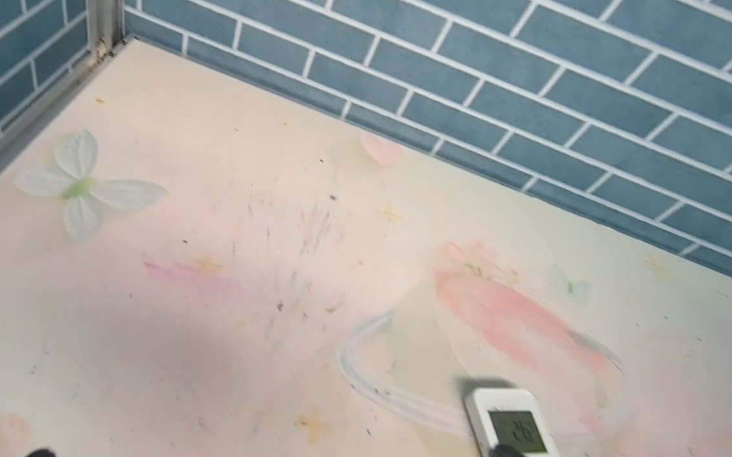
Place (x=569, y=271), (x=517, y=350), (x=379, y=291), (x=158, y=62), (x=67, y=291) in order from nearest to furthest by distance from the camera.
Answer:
(x=67, y=291) → (x=379, y=291) → (x=517, y=350) → (x=158, y=62) → (x=569, y=271)

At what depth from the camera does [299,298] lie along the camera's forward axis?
0.352m

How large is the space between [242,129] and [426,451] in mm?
321

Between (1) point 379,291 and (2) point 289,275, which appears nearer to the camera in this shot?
(2) point 289,275

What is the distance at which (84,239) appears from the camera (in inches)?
11.68

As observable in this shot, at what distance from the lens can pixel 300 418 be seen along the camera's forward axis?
11.67 inches

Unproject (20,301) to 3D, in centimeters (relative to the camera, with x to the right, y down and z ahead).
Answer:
(-23.4, 4.7, 25.2)

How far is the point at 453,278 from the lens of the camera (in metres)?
0.439

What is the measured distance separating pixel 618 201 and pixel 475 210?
214mm

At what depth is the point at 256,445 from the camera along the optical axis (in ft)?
0.896

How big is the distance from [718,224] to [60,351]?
721mm

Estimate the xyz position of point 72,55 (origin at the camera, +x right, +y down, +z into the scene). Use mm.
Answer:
(-348, -193, 445)

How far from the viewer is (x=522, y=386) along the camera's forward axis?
39.8 cm

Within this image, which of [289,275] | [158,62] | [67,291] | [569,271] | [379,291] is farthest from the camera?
[569,271]

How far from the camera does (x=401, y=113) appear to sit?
559mm

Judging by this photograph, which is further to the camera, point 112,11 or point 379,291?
point 112,11

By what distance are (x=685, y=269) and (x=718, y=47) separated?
24.3 cm

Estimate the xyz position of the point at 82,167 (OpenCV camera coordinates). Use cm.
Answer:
(-24.8, -4.9, 33.2)

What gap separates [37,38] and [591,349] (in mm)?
610

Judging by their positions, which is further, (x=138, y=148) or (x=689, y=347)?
(x=689, y=347)

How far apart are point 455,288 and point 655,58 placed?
0.966 ft

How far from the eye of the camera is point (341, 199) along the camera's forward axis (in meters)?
0.440

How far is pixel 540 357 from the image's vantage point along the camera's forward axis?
42.6cm
